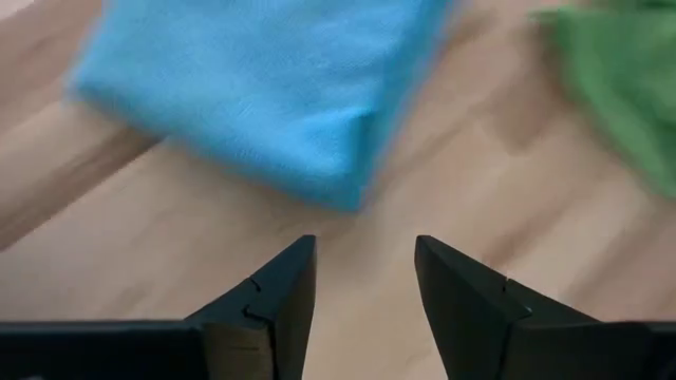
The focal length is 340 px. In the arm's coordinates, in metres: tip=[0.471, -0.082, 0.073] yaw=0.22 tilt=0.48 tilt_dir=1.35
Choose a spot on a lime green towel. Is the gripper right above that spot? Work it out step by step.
Lime green towel: pixel (614, 36)
Going straight down, the gripper lands at: (328, 240)
Gap right in the picture ≈ 0.166 m
Gap up in the picture ≈ 0.119 m
Picture right, in the arm's axes = (cos(yaw), sin(yaw)) = (cos(0.22), sin(0.22)) = (0.976, 0.218)
Picture up, in the arm's axes = (-sin(yaw), cos(yaw)) = (-0.218, 0.976)
Move = gap right · picture right + gap up · picture up = 0.166 · (0.976, 0.218) + 0.119 · (-0.218, 0.976) = (0.136, 0.152) m
Target = tip + move = (0.471, -0.082) + (0.136, 0.152) = (0.607, 0.070) m
Length of the move = √(0.136² + 0.152²) = 0.204 m
Lined up (within 0.02 m)? 0.204 ≥ 0.02, so no
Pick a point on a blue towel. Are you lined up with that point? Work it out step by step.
Blue towel: pixel (270, 80)
Going straight down, the gripper lands at: (328, 240)
Gap right in the picture ≈ -0.032 m
Gap up in the picture ≈ 0.085 m
Picture right, in the arm's axes = (cos(yaw), sin(yaw)) = (cos(0.22), sin(0.22)) = (0.976, 0.218)
Picture up, in the arm's axes = (-sin(yaw), cos(yaw)) = (-0.218, 0.976)
Move = gap right · picture right + gap up · picture up = -0.032 · (0.976, 0.218) + 0.085 · (-0.218, 0.976) = (-0.050, 0.076) m
Target = tip + move = (0.471, -0.082) + (-0.050, 0.076) = (0.421, -0.006) m
Length of the move = √((-0.050)² + 0.076²) = 0.091 m
Lined up (within 0.02 m)? 0.091 ≥ 0.02, so no
